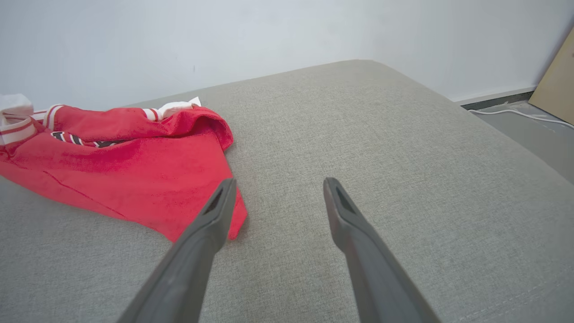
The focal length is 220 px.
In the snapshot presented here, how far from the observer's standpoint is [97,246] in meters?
0.191

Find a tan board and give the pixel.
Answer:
(558, 85)

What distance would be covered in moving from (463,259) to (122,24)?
0.707 meters

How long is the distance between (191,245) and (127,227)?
0.179 metres

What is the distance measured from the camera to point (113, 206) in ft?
0.654

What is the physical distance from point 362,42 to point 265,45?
0.897 feet

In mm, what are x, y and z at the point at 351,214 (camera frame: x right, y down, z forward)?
(25, 21, 84)

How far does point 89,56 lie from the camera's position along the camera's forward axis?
1.621 feet

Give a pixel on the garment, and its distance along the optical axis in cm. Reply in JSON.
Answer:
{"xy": [125, 166], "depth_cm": 22.5}

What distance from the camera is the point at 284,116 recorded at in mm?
306

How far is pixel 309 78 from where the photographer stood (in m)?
0.415

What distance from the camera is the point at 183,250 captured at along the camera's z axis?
68 mm

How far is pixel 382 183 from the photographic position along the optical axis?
0.219 m

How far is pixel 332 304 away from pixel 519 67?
3.734 ft

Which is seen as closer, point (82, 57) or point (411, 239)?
point (411, 239)

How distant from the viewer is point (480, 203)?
202mm

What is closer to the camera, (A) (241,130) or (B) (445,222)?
(B) (445,222)

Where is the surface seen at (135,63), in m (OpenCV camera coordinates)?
(-0.370, -0.237, 0.527)

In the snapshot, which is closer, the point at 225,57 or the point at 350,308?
the point at 350,308
